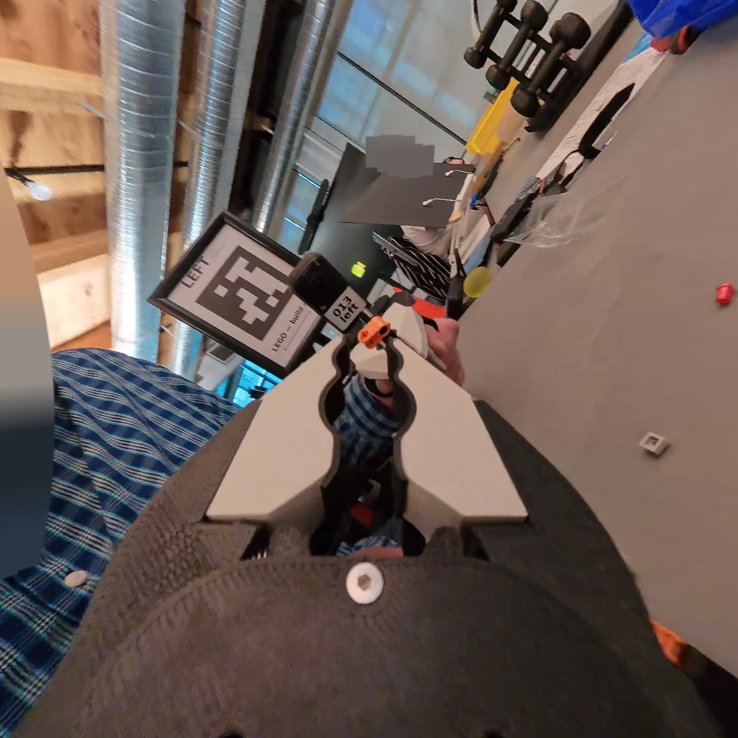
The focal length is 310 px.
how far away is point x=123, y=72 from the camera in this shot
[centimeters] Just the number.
196.9

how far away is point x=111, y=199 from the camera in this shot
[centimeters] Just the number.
250.8

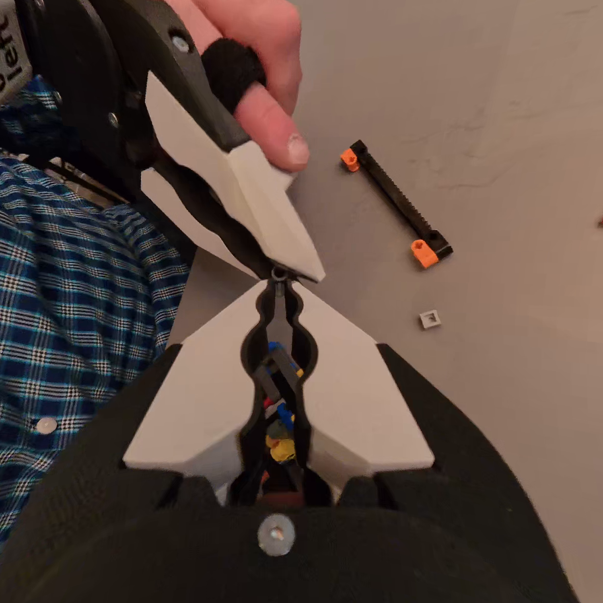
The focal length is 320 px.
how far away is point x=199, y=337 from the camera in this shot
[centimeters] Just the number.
9.4

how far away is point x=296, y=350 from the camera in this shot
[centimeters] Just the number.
11.1

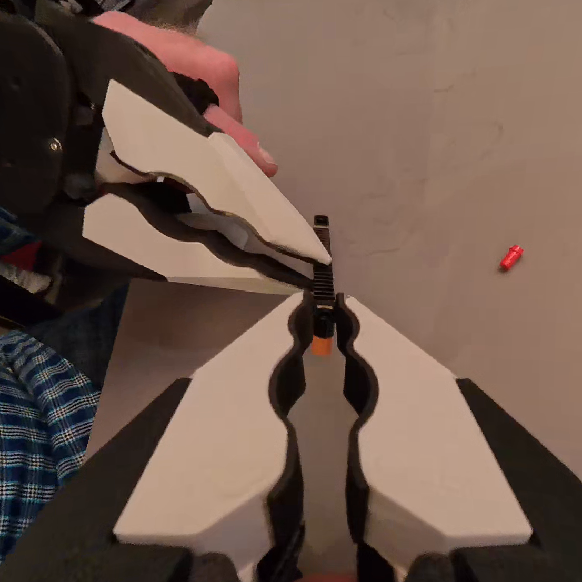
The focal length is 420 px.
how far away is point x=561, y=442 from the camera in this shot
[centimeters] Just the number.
13.8

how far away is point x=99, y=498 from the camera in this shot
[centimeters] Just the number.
6.8

